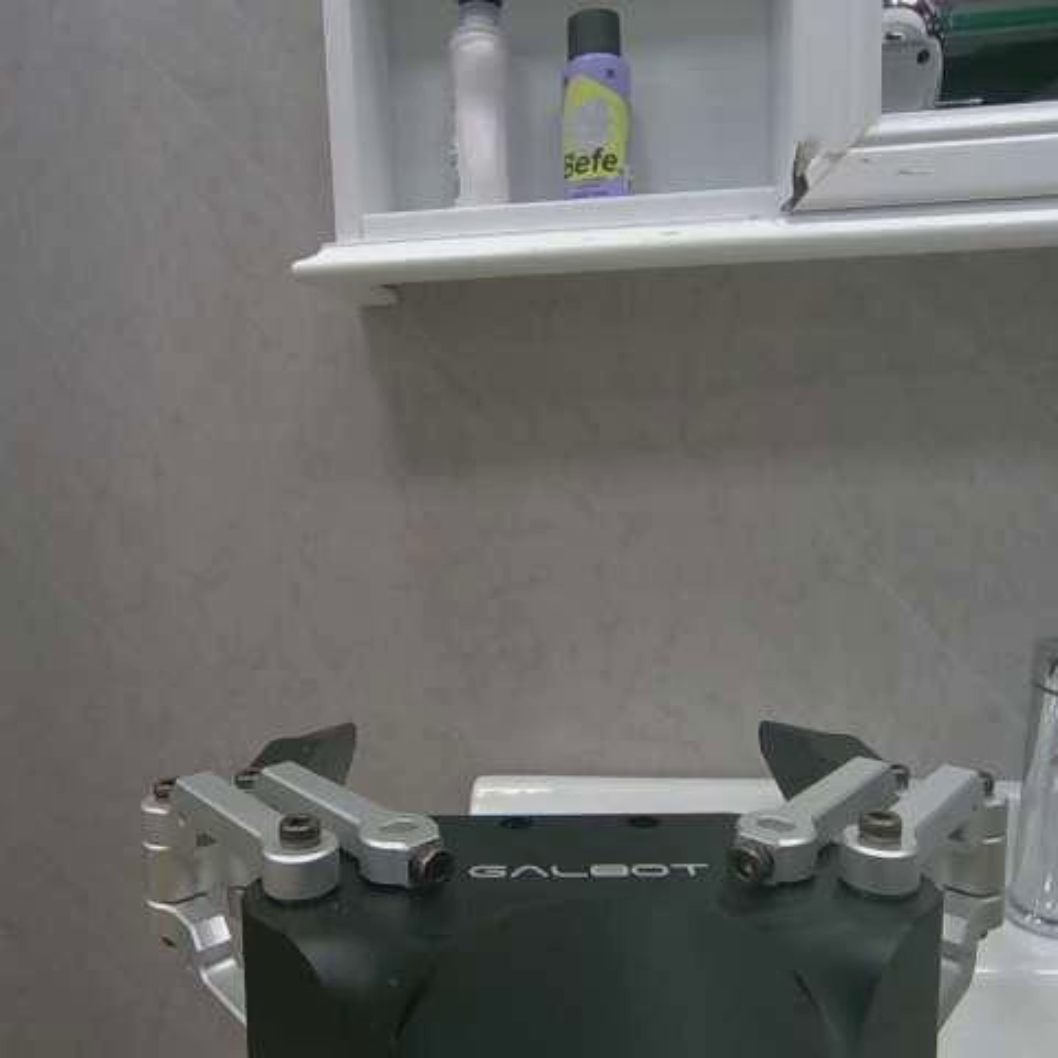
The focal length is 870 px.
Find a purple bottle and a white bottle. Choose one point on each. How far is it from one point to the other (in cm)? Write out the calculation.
Purple bottle: pixel (596, 120), depth ≈ 54.0 cm
White bottle: pixel (479, 54), depth ≈ 55.4 cm
Gap across the image ≈ 8.9 cm
Depth gap = 55.4 − 54.0 = 1.4 cm
Total distance = √(gap across the image² + depth gap²) = √(8.9² + 1.4²) = 9.0 cm
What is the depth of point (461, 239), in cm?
53.2
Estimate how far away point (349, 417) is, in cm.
66.4
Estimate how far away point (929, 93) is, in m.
0.51
